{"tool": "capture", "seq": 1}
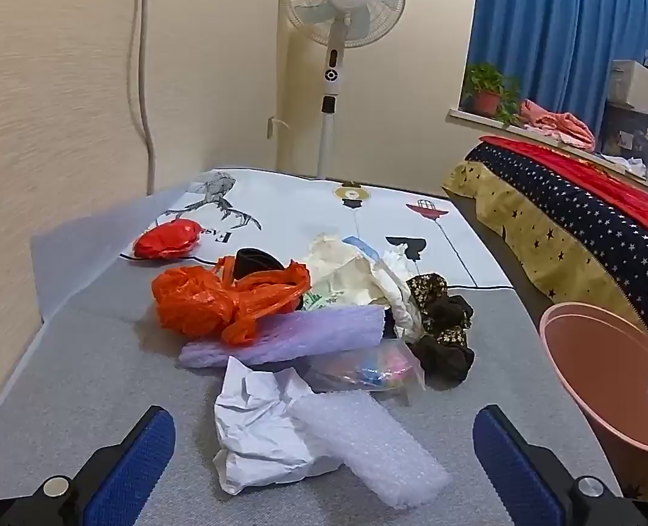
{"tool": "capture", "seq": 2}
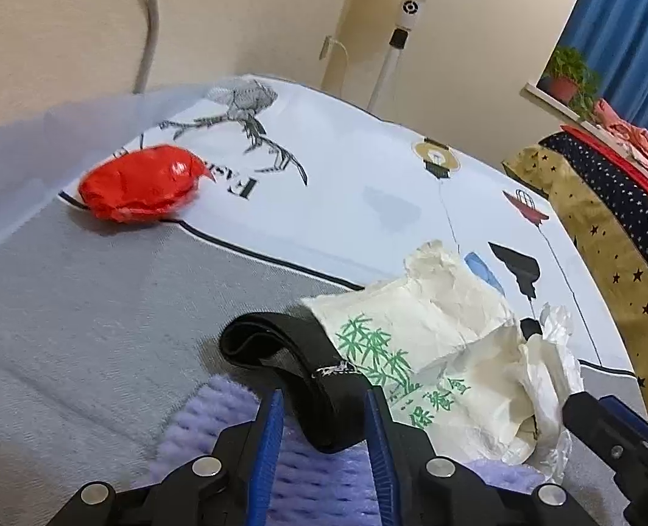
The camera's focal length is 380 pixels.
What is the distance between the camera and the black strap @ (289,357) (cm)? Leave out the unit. 14.0
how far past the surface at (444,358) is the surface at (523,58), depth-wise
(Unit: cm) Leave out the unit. 100.7
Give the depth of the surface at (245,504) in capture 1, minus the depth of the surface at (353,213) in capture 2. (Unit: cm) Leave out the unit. -11.3
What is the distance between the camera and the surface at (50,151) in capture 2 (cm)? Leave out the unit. 18.3
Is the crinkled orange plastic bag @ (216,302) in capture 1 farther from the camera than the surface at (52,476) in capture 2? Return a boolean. true
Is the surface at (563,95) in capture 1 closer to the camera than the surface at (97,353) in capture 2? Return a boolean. false
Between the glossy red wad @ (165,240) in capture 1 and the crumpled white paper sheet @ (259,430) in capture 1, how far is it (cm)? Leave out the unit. 25.9
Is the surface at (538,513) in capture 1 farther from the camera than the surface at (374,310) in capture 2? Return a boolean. false
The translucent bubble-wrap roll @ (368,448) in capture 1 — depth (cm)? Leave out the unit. 19.7
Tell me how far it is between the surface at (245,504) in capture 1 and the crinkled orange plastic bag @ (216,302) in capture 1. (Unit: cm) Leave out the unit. 13.7
